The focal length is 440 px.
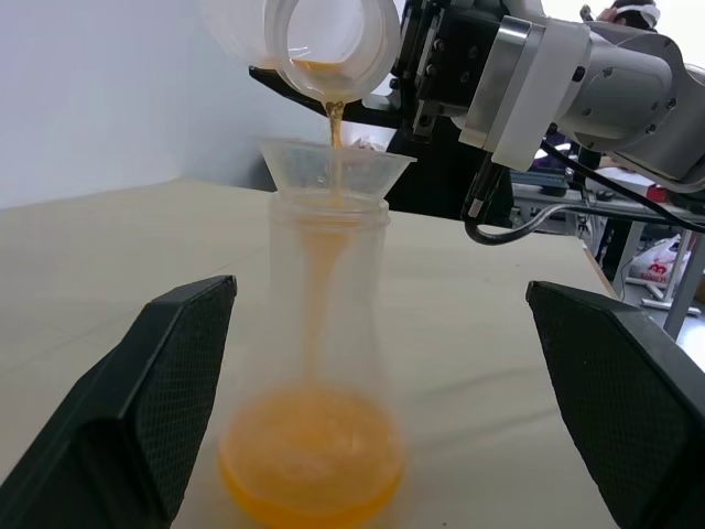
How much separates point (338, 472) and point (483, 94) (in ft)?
0.572

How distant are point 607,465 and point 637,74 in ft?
0.648

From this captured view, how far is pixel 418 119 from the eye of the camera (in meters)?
0.208

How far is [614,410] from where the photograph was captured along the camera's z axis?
6.9 centimetres

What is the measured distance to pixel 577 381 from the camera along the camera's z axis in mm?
80

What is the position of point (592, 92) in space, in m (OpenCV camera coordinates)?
(0.112, -0.081, 0.200)

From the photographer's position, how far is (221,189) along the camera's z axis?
86.8 centimetres

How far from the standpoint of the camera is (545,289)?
96 millimetres

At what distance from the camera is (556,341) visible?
8.8 cm

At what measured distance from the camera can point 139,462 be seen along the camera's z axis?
0.197 feet

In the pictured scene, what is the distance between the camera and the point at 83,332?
1.002ft

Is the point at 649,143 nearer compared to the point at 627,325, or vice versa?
the point at 627,325

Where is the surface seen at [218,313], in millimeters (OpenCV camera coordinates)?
(-28, 10, 90)

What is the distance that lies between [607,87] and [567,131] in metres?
0.031

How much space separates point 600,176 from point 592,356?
250 millimetres

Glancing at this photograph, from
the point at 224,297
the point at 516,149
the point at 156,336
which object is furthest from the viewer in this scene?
the point at 516,149

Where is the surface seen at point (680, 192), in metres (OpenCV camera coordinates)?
(0.182, -0.041, 0.238)

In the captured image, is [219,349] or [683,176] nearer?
[219,349]

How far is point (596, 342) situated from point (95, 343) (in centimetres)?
30.9

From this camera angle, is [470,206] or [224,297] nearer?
[224,297]

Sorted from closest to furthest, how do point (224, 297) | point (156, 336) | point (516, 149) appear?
1. point (156, 336)
2. point (224, 297)
3. point (516, 149)

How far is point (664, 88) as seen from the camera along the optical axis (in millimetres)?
203

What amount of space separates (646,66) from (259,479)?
0.841ft
